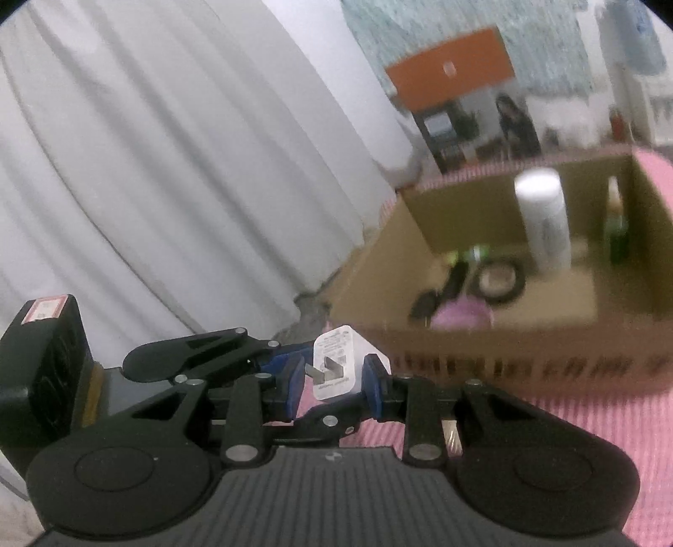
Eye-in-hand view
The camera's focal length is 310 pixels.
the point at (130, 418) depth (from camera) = 2 inches
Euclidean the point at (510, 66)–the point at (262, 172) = 42 inches
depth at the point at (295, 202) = 54 inches
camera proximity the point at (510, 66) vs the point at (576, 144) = the point at (510, 66)
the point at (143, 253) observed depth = 36 inches
